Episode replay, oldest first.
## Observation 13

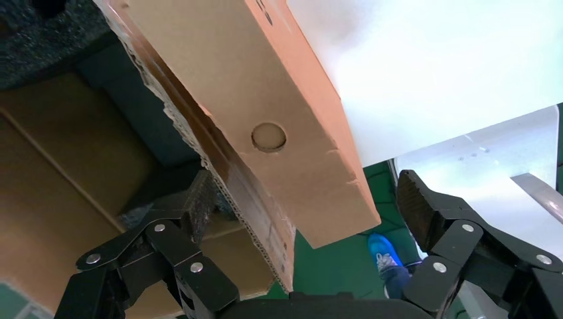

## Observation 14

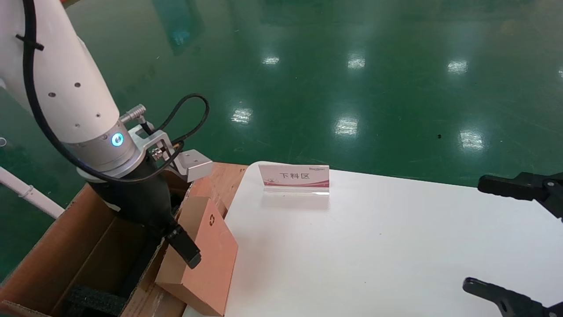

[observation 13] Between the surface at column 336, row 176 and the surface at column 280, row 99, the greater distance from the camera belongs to the surface at column 336, row 176.
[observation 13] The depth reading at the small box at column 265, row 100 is 14.7cm.
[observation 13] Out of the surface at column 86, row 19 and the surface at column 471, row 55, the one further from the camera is the surface at column 471, row 55.
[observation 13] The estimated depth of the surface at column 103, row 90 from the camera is 45.6cm.
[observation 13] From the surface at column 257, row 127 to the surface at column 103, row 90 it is 41.7cm.
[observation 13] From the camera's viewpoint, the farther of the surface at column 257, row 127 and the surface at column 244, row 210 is the surface at column 244, row 210.
